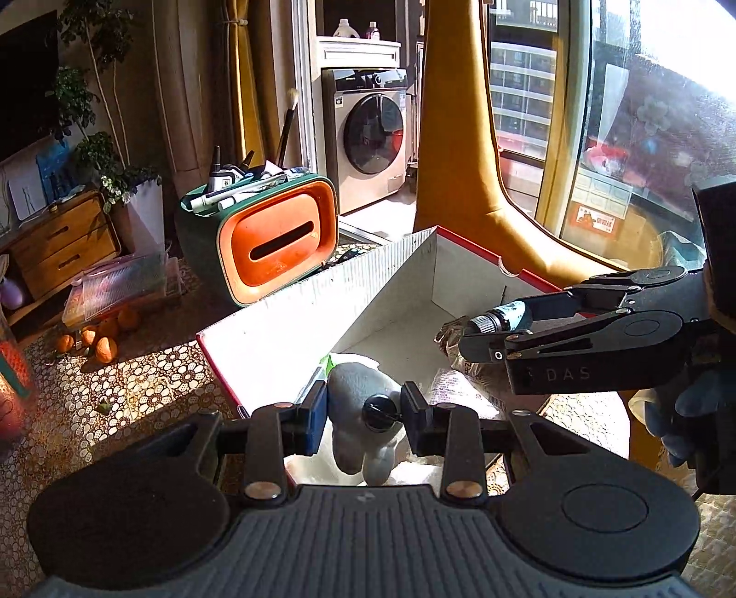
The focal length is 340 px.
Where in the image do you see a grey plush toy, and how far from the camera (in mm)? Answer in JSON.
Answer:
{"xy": [354, 382], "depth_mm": 144}

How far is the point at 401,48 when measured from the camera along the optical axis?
1.652 m

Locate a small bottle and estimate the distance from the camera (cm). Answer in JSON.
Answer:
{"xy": [502, 319], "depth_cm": 21.3}

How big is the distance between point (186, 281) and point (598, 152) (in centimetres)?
218.9

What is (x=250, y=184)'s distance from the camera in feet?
1.232

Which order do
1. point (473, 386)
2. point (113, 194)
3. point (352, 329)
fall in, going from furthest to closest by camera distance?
point (113, 194), point (352, 329), point (473, 386)

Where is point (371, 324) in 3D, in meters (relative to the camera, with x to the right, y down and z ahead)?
(0.008, 0.020, 0.382)

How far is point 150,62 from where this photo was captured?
1063 millimetres

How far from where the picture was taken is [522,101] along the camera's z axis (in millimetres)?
2149

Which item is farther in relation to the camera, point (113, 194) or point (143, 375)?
point (113, 194)

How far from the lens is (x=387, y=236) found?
1660 millimetres

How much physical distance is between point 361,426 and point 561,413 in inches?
10.44

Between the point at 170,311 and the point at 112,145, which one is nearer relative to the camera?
the point at 170,311

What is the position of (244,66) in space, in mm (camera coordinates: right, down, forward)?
(-507, -1023, 1144)

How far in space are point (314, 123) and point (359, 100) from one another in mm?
306

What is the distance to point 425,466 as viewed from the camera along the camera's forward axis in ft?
0.822

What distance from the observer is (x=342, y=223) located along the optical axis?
171.2 cm

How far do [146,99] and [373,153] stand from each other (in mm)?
1273

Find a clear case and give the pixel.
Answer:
(120,288)

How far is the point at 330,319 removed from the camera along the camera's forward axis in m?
0.337
